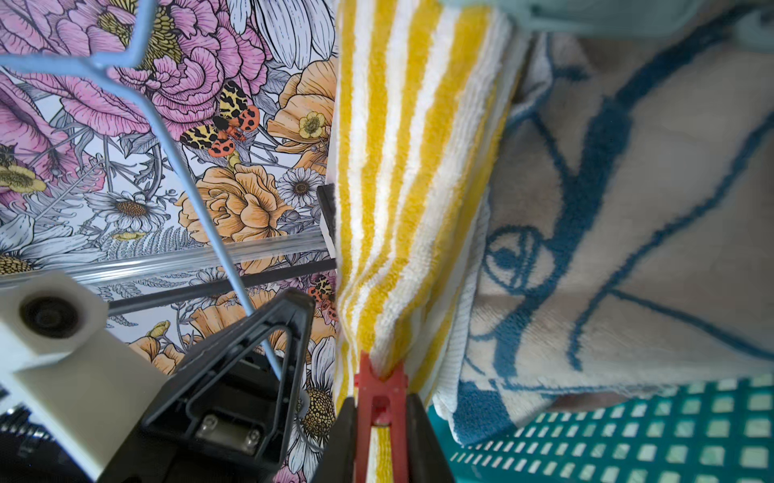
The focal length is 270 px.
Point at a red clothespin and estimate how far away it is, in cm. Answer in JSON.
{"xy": [380, 395], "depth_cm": 8.6}
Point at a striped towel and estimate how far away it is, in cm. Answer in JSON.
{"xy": [423, 94], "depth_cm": 8.9}
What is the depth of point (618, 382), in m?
0.106
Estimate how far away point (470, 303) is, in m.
0.150
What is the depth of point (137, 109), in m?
0.457
